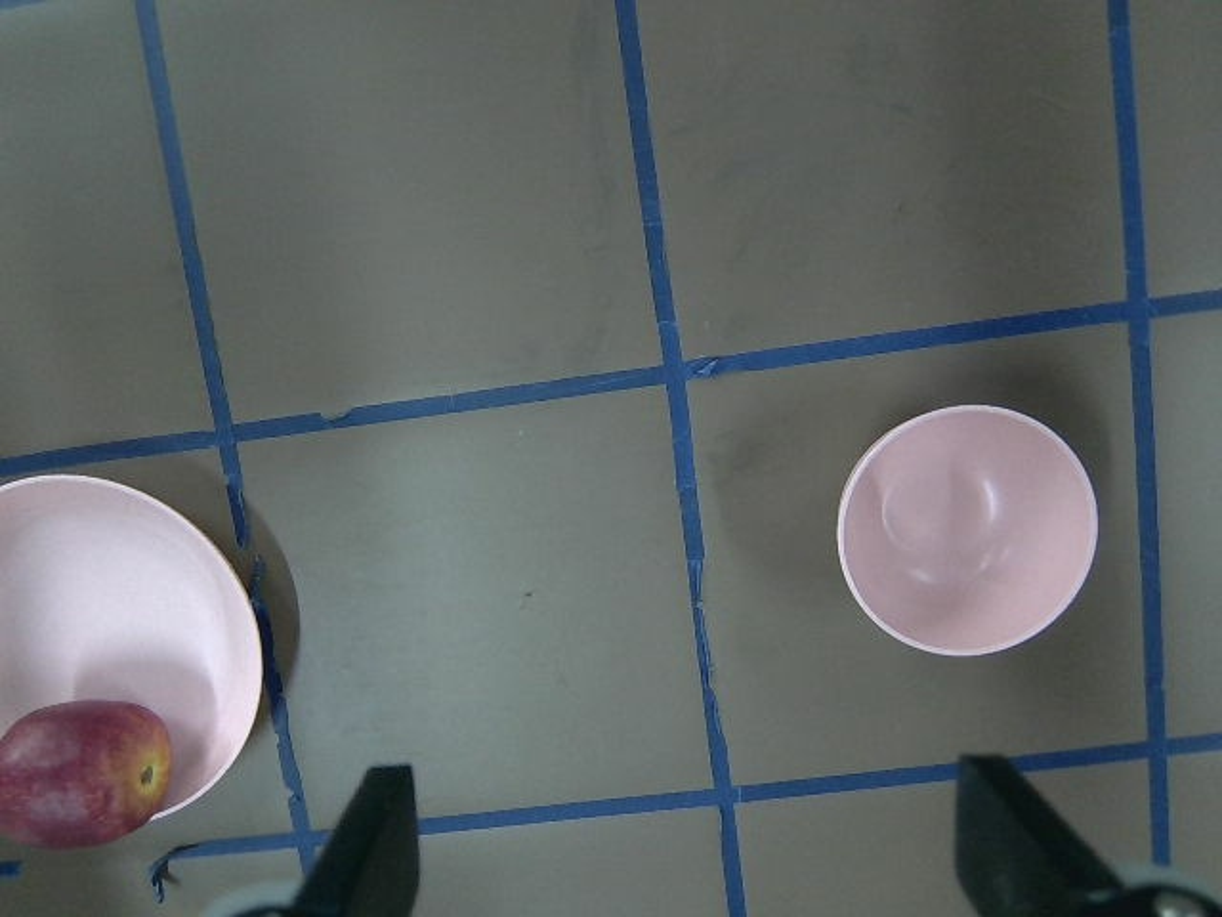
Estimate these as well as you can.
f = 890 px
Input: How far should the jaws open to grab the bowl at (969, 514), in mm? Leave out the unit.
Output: 116
